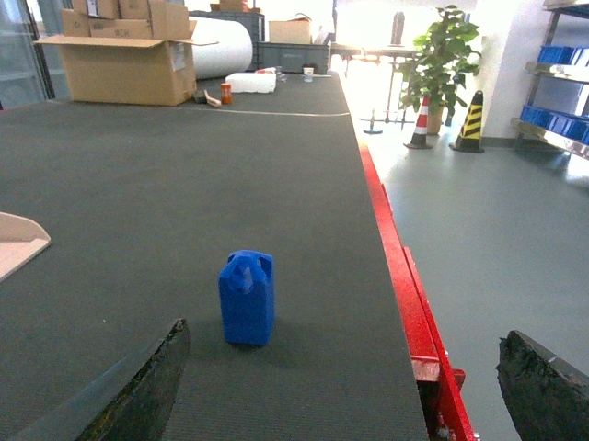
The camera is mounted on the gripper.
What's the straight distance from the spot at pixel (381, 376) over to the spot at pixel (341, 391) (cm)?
4.2 cm
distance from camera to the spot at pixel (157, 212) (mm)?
635 mm
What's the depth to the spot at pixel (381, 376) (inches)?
13.2 in
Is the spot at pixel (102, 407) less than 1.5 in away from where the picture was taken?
no
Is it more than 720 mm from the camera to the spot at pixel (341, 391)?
no
